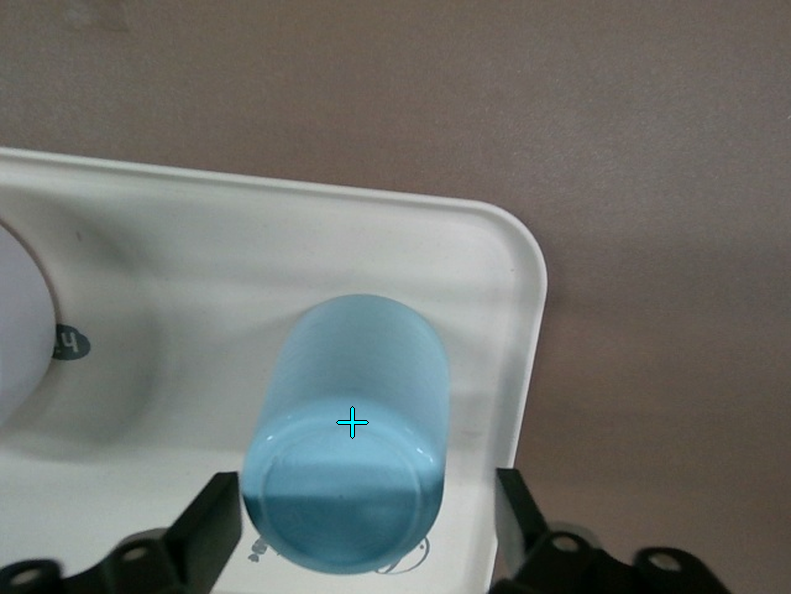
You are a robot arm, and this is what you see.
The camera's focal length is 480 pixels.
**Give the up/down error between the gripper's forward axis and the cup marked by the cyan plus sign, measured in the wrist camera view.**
34 mm up

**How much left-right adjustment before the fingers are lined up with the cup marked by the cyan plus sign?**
2 mm left

